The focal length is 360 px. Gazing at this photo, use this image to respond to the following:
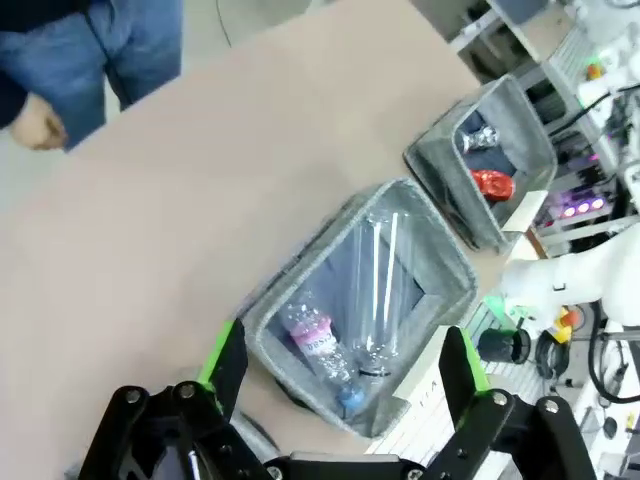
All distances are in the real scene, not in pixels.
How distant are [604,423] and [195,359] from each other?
46.59 inches

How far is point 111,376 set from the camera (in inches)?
14.87

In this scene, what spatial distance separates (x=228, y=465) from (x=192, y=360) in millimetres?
385

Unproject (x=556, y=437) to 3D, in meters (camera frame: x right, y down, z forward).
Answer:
(0.061, 0.050, 0.070)

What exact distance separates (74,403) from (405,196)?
499 millimetres

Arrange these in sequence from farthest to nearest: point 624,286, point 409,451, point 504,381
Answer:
point 504,381 > point 409,451 > point 624,286

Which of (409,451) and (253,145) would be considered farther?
(409,451)

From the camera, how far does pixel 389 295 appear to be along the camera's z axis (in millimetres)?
520

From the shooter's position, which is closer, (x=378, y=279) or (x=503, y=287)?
(x=378, y=279)

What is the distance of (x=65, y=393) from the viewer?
0.350 meters

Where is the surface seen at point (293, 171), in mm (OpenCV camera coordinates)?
(-37, -103, 501)

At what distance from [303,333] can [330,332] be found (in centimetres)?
3.6

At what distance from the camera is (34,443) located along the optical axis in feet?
1.036

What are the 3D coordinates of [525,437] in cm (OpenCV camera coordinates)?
(6.0, 5.6, 8.3)

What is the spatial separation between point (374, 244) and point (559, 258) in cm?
45.0

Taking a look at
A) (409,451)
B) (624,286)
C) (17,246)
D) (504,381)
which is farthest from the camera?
(504,381)

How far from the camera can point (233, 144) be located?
47.7 centimetres

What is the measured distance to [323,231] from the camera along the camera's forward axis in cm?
46.1

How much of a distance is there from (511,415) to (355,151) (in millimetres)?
492

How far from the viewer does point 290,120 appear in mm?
511

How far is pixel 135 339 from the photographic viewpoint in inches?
15.64

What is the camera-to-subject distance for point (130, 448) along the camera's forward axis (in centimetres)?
7.4

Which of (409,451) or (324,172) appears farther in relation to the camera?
(409,451)
